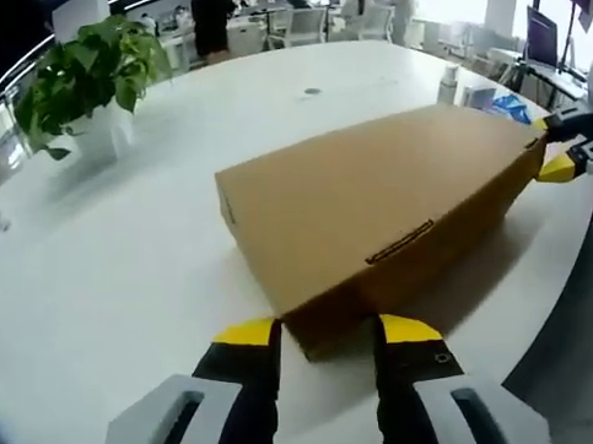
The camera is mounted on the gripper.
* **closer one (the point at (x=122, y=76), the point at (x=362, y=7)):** the point at (x=122, y=76)
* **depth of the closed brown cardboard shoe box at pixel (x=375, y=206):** 12.5 centimetres
